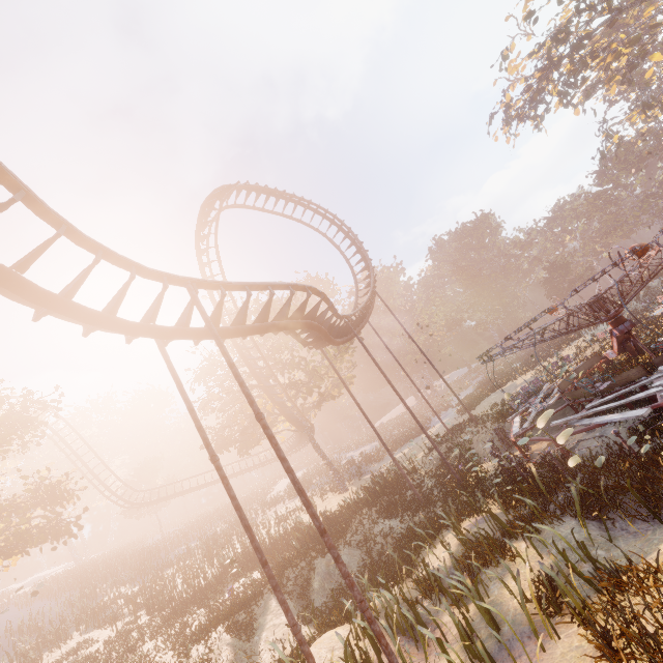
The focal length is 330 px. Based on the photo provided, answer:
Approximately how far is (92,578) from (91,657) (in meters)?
18.6

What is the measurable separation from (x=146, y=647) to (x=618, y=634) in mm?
19154

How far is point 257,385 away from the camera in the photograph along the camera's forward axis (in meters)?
24.7

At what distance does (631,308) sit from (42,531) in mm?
46929

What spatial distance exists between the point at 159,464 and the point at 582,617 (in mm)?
57935

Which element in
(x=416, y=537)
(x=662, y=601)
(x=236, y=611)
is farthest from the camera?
(x=236, y=611)

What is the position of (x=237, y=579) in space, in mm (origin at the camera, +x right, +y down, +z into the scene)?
(-5396, 14279, 19078)

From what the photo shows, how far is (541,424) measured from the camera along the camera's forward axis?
797 cm

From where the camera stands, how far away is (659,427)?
8844mm

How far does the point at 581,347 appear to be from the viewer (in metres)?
24.5

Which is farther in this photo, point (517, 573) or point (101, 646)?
point (101, 646)

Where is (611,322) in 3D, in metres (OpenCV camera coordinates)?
(10.96, -0.34, 12.96)

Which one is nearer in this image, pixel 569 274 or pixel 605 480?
pixel 605 480

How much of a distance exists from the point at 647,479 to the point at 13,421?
29.3m

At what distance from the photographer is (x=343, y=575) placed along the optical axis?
6.24 meters

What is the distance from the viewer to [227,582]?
18.9 m

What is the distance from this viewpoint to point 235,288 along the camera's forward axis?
31.7 feet

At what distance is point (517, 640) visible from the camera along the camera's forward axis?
18.7 feet

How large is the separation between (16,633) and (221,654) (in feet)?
84.3

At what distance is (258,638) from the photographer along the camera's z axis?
1194 cm

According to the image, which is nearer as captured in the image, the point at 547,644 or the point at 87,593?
the point at 547,644

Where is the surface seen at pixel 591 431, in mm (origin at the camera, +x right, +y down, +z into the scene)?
(8972, 3456, 11461)

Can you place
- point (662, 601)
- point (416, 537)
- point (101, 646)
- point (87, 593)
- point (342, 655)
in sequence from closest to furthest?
point (662, 601)
point (342, 655)
point (416, 537)
point (101, 646)
point (87, 593)
